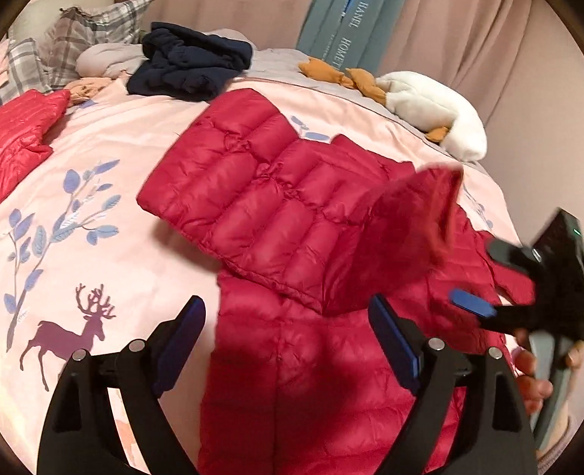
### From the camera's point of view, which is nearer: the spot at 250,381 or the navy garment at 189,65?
spot at 250,381

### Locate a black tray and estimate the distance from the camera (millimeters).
not visible

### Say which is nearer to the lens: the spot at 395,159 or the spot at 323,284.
spot at 323,284

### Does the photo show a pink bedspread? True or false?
true

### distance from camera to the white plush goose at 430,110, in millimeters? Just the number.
561

